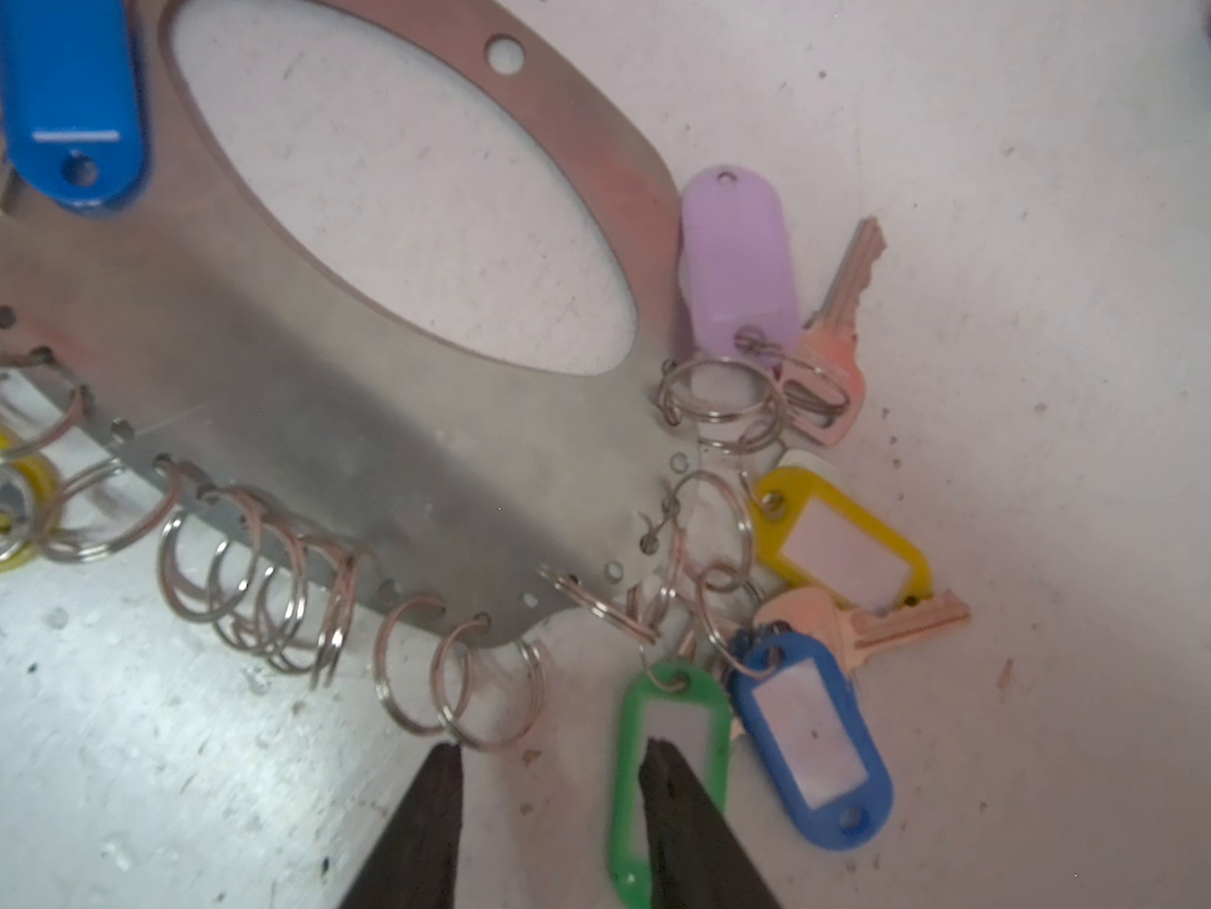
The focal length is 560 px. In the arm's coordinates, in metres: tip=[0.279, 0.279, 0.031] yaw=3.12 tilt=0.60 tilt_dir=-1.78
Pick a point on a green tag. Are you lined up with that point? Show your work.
Green tag: pixel (674, 719)
Spot straight below the gripper: (526, 731)
Gap right in the picture: about 0.031 m
Gap up in the picture: about 0.002 m
Picture right, in the arm's axes = (cos(yaw), sin(yaw)) = (cos(3.12), sin(3.12)) = (-1.000, 0.022)
Picture up, in the arm's axes = (-sin(yaw), cos(yaw)) = (-0.022, -1.000)
Move = gap right * picture right + gap up * picture up = 0.031 * (-1.000, 0.022) + 0.002 * (-0.022, -1.000) = (-0.031, -0.001) m
Target = tip + move = (0.279, 0.279) + (-0.031, -0.001) = (0.248, 0.278) m
Distance to move = sqrt((-0.031)^2 + (-0.001)^2) = 0.031 m
Lined up (within 0.02 m)? 0.031 >= 0.02, so no
